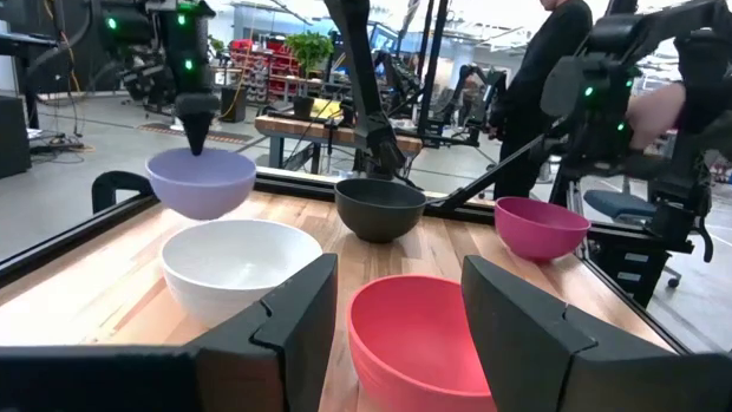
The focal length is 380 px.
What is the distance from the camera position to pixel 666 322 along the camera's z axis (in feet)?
7.305

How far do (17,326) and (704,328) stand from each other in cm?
306.0

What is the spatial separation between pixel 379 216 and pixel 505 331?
0.482 metres

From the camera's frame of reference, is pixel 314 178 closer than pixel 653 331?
No

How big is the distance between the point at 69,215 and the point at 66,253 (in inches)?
100.40

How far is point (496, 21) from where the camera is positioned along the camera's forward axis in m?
4.116

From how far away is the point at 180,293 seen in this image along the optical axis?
12.57 inches

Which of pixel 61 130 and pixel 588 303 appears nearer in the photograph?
pixel 588 303

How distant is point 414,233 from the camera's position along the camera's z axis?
0.679 meters

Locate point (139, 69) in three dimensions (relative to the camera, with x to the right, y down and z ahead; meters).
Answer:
(-0.299, -0.181, 0.507)

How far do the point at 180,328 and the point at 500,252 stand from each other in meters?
0.496

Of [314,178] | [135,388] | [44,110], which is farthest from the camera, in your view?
[44,110]

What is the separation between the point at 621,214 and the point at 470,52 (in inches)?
98.05

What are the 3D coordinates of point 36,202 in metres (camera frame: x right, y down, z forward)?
(-2.215, -0.023, 2.575)

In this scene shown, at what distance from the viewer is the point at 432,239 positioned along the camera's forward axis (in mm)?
665

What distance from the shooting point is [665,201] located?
0.768 m

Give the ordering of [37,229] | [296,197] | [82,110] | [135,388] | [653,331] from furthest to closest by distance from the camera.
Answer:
[82,110] → [37,229] → [296,197] → [653,331] → [135,388]

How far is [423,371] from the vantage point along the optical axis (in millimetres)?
345

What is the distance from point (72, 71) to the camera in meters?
3.767

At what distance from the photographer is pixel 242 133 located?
4853 mm

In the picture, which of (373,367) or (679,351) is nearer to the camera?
(373,367)

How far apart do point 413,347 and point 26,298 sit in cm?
38.0

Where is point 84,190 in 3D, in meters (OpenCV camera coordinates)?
(-2.125, -0.115, 2.892)
